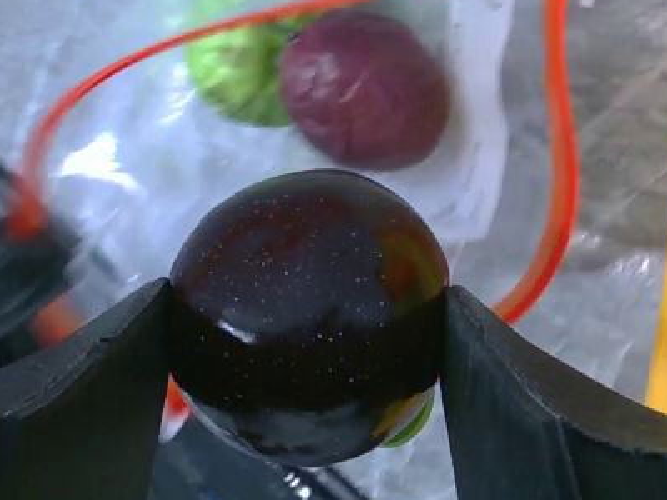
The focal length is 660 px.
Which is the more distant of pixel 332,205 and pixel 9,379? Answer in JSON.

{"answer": "pixel 332,205"}

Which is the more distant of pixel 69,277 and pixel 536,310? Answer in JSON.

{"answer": "pixel 536,310"}

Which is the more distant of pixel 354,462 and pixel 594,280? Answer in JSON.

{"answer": "pixel 354,462"}

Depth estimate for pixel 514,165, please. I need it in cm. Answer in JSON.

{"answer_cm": 26.1}

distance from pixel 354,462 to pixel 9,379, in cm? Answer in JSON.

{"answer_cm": 27.7}

